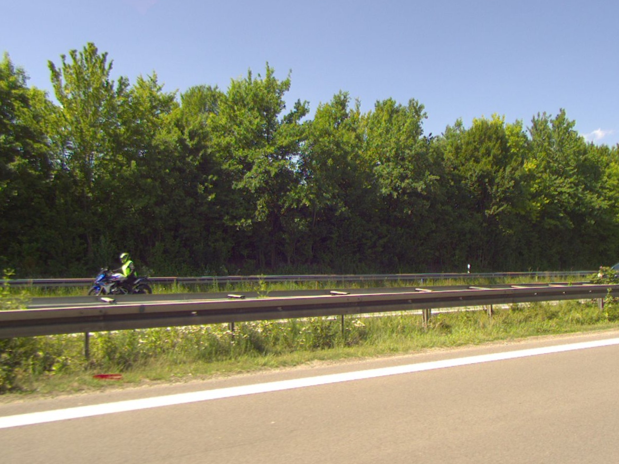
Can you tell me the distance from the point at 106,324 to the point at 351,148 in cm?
2847

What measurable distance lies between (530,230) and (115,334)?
141 ft

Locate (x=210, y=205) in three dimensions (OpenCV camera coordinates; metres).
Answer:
(-5.73, -1.44, 30.02)

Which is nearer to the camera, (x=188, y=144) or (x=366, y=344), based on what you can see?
(x=366, y=344)

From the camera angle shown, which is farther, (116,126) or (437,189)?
(437,189)

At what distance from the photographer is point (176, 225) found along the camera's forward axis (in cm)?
3081

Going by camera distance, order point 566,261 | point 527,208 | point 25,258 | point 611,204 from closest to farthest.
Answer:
point 25,258
point 527,208
point 566,261
point 611,204

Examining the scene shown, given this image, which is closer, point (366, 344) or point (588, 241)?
point (366, 344)

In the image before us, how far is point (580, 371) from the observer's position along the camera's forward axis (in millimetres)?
6516

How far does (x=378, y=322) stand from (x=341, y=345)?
5.29 feet

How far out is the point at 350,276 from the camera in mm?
31065

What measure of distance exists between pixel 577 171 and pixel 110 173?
42.8m

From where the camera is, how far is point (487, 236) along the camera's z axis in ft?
139

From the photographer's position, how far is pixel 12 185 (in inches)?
953

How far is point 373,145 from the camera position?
3736 cm

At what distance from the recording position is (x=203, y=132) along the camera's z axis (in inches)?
1227

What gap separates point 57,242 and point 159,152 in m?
6.89

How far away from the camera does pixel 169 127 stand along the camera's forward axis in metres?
28.1

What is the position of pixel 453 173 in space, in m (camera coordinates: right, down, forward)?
(11.05, -4.29, 40.22)

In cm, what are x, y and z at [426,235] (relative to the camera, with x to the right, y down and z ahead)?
(870, 31, 3887)

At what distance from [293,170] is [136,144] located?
30.3ft

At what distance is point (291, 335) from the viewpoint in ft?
26.7

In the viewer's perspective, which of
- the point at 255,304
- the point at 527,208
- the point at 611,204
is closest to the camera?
the point at 255,304
